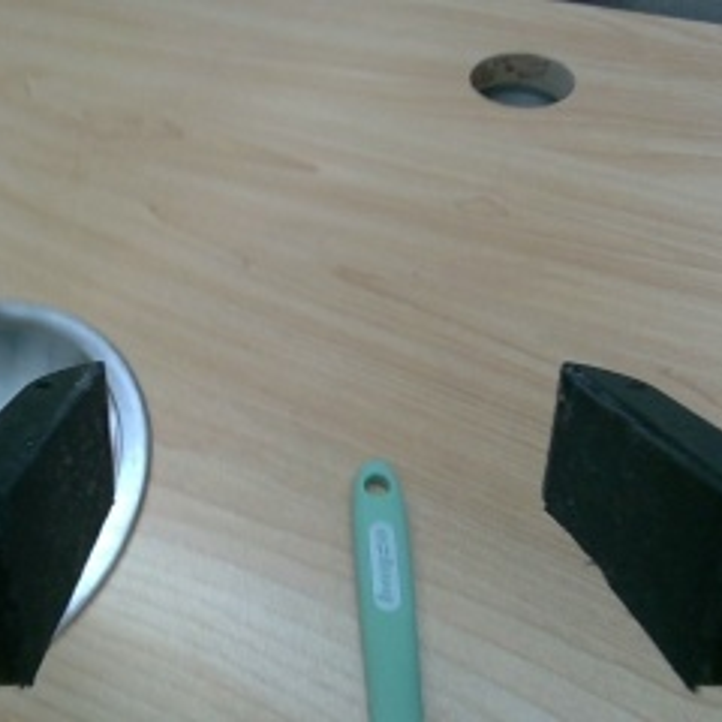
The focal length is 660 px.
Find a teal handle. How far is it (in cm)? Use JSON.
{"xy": [380, 524], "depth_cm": 18.3}
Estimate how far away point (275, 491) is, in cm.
20.0
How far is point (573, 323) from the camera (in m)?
0.228
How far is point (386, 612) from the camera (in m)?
0.169
